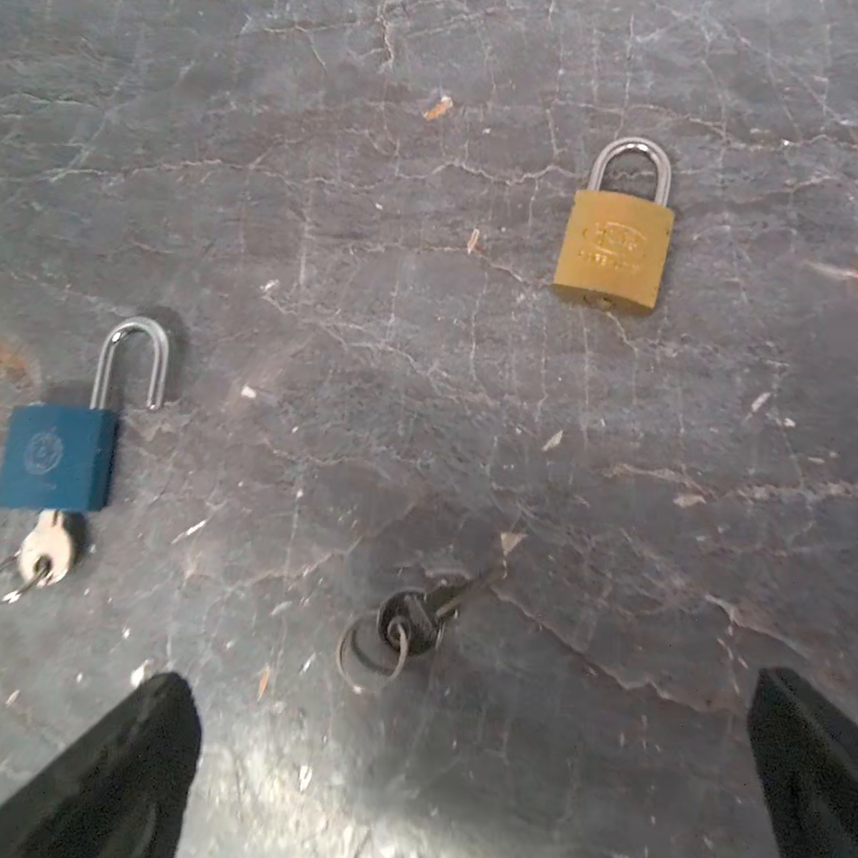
Q: The arm must reach the shut brass padlock at <614, 252>, starting from the key at <420, 609>; which direction across the image is that, right or left?
A: right
Q: To put the sprung blue padlock at <58, 459> dead centre, is aiming the camera a bit more to the left the correct fix?
A: yes
Q: If the sprung blue padlock at <58, 459> were slid straight up to the top edge of the photo, would it still be in the right half?
A: no
Q: If this picture were rotated 90 degrees counterclockwise, which of the sprung blue padlock at <58, 459> or the key at <420, 609> would be further left?
A: the sprung blue padlock
Q: Numbering the items starting from the image's right edge, which gets number 1, the shut brass padlock at <614, 252> or the key at <420, 609>?
A: the shut brass padlock
